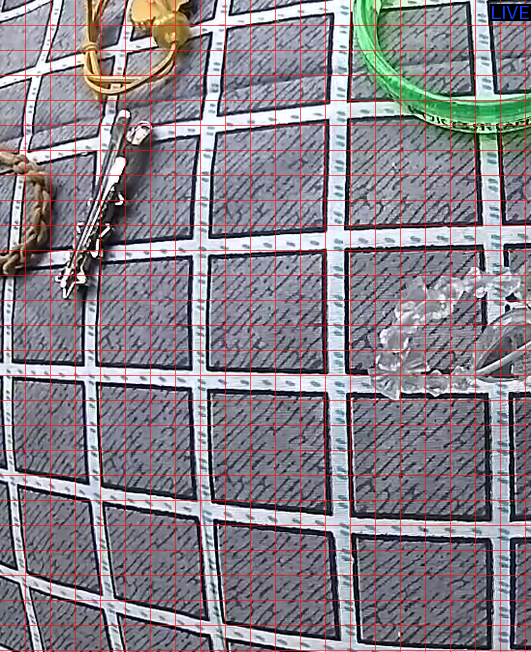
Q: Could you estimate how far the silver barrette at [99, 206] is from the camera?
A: It's 19.7 centimeters away.
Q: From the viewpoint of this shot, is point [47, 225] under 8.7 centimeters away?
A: no
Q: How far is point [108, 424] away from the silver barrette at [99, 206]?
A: Around 7.2 centimeters.
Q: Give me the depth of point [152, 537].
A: Roughly 18.6 centimeters.
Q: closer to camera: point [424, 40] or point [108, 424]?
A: Point [424, 40] is closer.
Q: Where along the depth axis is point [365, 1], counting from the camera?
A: I'd say 16.3 centimeters.
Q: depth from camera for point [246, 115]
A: Close to 18.4 centimeters.
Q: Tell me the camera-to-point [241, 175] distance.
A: It's roughly 18.2 centimeters from the lens.
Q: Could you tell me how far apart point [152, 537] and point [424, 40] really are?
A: Around 17.9 centimeters, point to point.
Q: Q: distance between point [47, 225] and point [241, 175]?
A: Roughly 8.1 centimeters in a straight line.
